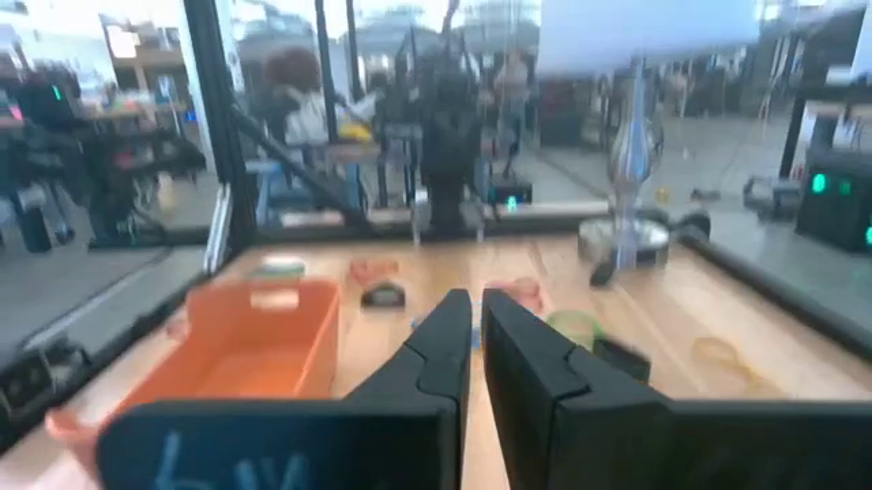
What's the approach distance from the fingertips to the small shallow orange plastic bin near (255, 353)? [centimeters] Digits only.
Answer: 27.4
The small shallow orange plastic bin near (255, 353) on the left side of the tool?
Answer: yes
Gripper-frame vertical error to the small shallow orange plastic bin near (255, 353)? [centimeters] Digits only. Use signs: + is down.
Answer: 19.9
